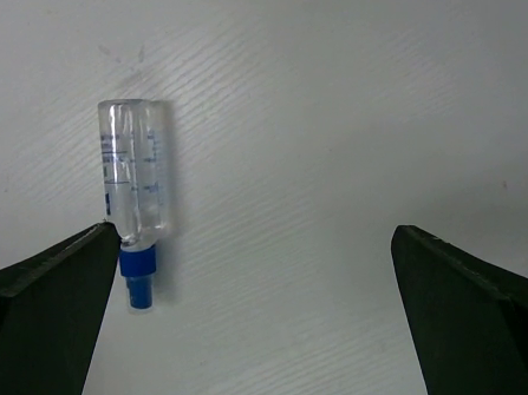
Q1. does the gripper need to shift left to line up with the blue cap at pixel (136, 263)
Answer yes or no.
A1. yes

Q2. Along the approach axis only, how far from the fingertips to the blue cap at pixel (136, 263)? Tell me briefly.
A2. About 5.8 cm, forward only.

